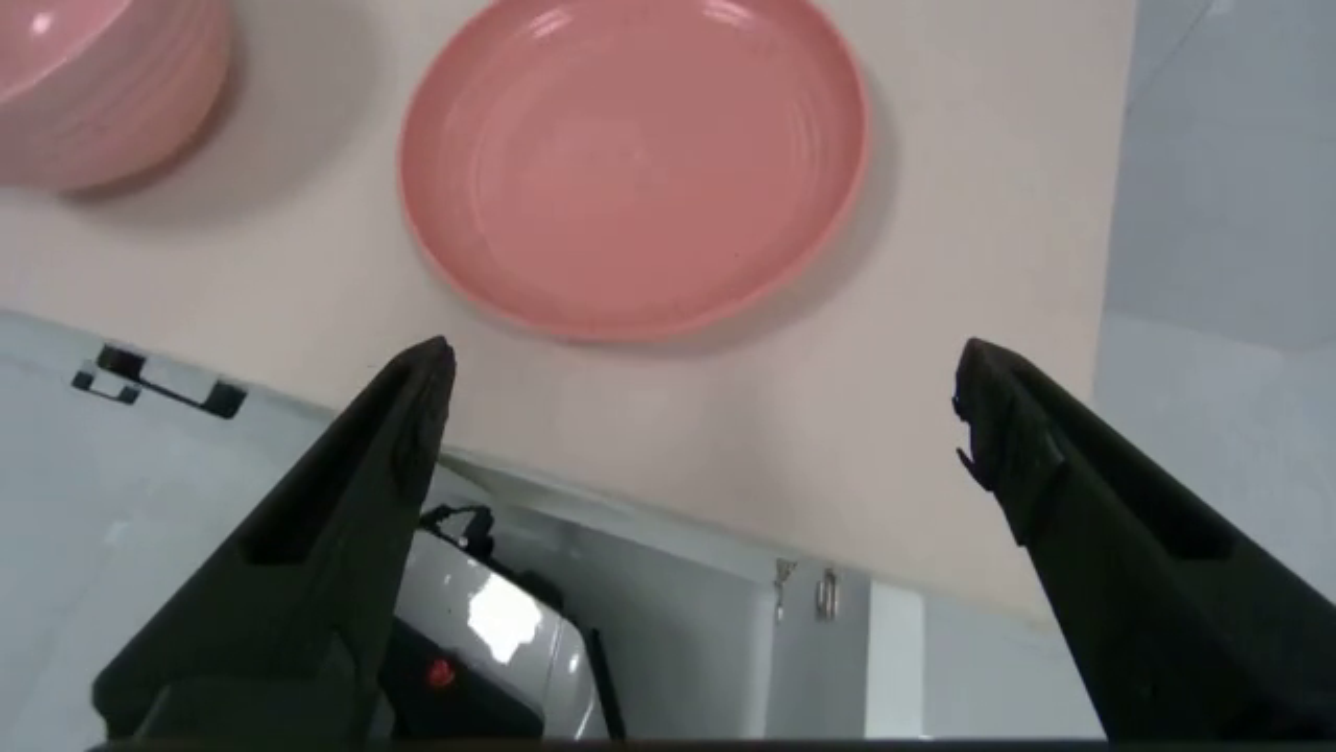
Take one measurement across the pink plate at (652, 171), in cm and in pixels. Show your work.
Actual size ≈ 16.5 cm
Edge pixels: (401, 171), (863, 171)
Size in pixels = 863 − 401 = 462 px
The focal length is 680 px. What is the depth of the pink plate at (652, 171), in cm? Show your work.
Distance from the camera = focal length × actual size / size in pixels = 680 × 16.5 / 462 = 24.3 cm
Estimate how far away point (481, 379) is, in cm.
23.5
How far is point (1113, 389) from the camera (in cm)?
94.8
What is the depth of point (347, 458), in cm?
9.0
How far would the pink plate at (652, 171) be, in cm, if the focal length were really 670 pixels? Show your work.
Distance from the camera = focal length × actual size / size in pixels = 670 × 16.5 / 462 = 23.9 cm
